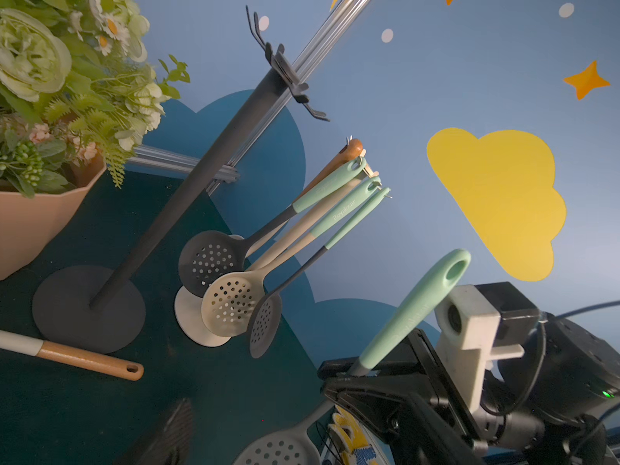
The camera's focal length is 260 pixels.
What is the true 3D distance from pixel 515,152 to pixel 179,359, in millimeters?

Looks like 723 millimeters.

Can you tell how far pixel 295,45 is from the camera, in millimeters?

That's 613 millimeters.

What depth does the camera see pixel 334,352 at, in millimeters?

727 millimeters, roughly.

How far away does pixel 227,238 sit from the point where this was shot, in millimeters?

Pixel 227,238 sits about 414 millimeters away.

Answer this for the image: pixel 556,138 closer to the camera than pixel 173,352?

No.

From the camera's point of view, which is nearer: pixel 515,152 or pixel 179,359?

It looks like pixel 179,359 is nearer.

